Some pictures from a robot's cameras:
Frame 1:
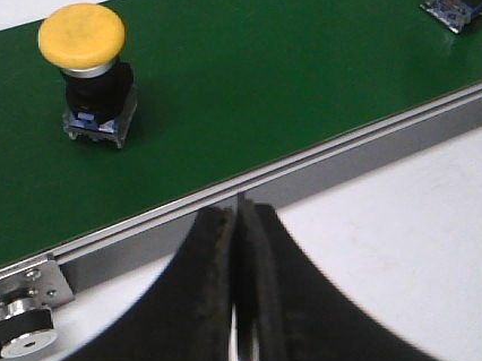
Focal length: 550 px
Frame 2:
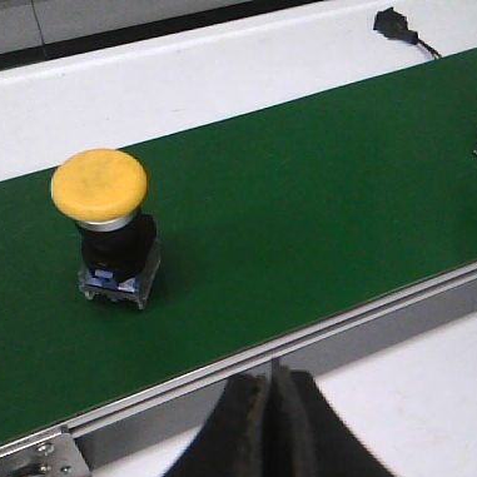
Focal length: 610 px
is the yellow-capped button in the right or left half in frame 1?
left
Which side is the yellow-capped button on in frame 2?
left
